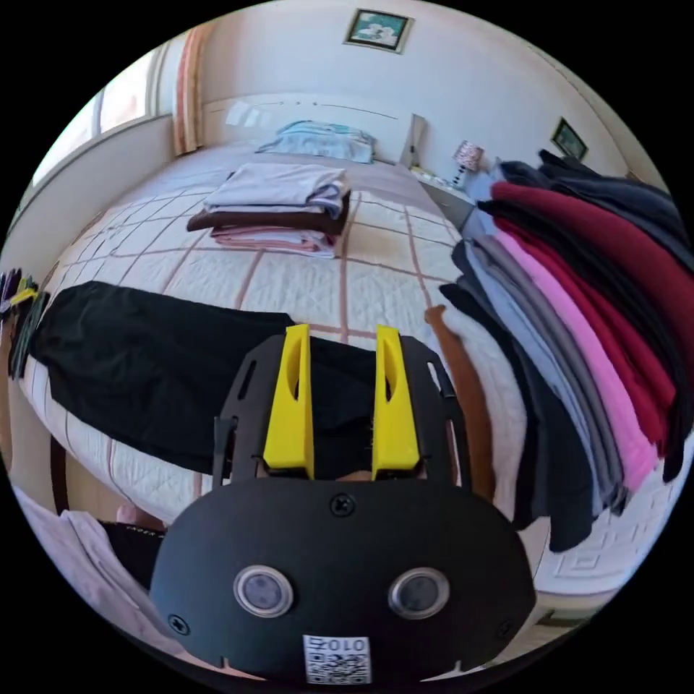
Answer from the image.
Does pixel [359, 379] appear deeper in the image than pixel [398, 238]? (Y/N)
N
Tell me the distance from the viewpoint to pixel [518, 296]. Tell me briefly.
About 14.8 centimetres.
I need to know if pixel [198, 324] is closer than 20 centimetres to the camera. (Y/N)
N
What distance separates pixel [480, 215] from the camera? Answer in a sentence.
The camera is 122.3 centimetres from pixel [480, 215].
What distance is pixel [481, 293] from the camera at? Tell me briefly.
Approximately 20.8 centimetres.
